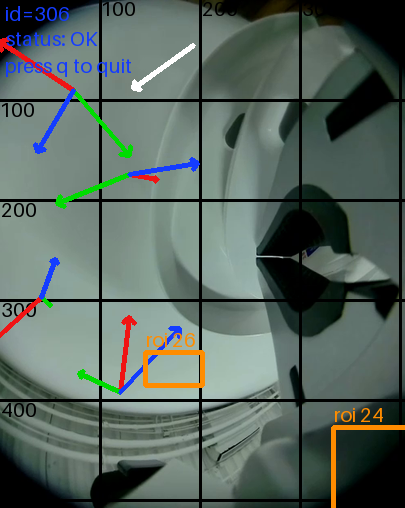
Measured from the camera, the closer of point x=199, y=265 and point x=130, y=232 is point x=130, y=232.
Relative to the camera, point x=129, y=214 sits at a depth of 12.2cm.
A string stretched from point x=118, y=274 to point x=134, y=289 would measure 3.4cm.
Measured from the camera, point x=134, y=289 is 16.5cm away.
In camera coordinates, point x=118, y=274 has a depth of 15.1cm.
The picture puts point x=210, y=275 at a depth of 16.8cm.
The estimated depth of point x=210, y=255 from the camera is 15.6cm.
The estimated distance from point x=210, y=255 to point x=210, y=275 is 2.9cm.
